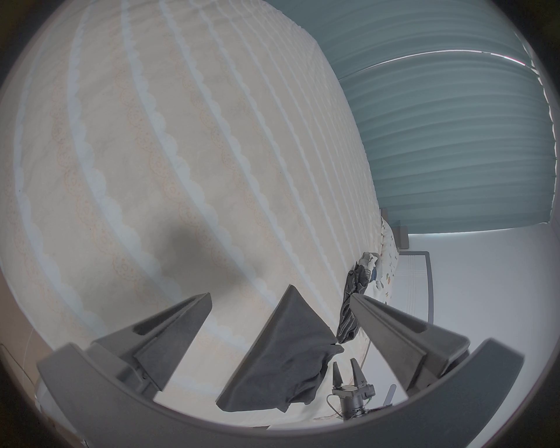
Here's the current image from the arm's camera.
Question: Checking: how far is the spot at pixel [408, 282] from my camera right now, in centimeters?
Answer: The distance from the camera to the spot at pixel [408, 282] comes out to 97.8 cm.

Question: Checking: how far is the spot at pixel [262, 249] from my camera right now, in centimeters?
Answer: The distance from the camera to the spot at pixel [262, 249] comes out to 20.3 cm.

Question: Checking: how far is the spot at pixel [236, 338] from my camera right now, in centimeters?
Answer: The distance from the camera to the spot at pixel [236, 338] comes out to 16.0 cm.

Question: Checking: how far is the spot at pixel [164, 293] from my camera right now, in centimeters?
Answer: The distance from the camera to the spot at pixel [164, 293] comes out to 11.0 cm.

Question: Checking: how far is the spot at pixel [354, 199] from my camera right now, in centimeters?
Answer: The distance from the camera to the spot at pixel [354, 199] comes out to 56.3 cm.

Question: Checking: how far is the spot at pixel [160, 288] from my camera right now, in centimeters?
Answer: The distance from the camera to the spot at pixel [160, 288] comes out to 10.8 cm.

